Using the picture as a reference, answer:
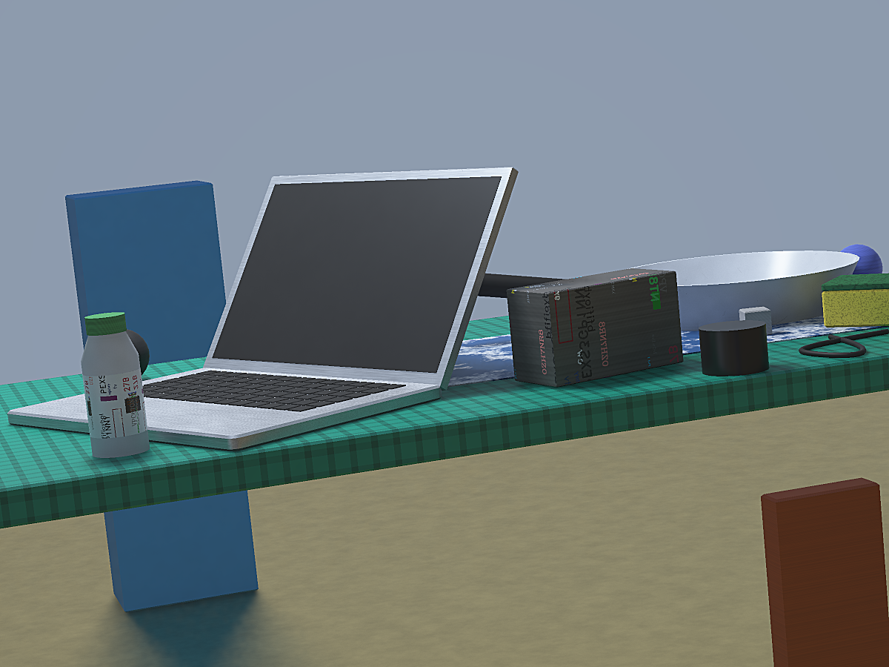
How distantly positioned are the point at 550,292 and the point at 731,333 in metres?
0.146

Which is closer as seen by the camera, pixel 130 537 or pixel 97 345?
pixel 97 345

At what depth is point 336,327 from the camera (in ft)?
5.744

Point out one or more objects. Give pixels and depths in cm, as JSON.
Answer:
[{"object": "box", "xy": [595, 326], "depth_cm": 164.2}, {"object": "bottle", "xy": [113, 388], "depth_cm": 151.2}]

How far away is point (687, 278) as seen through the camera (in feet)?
6.694

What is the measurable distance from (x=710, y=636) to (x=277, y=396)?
2609 millimetres

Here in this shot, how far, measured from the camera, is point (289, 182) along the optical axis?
6.193 feet

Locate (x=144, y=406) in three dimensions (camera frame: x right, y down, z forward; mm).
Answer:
(-227, 55, 1534)

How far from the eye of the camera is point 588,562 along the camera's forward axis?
4.781 metres

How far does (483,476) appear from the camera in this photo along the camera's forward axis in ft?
19.281

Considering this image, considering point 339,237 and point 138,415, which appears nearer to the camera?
point 138,415

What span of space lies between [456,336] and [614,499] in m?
3.827

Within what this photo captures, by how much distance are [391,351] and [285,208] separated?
0.817ft

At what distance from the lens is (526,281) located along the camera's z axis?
1.893m

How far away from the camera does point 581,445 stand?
6.190 metres

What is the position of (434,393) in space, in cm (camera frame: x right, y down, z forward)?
(-0.8, 4.8, 162.7)

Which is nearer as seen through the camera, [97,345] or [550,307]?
[97,345]

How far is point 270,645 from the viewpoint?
4355 millimetres
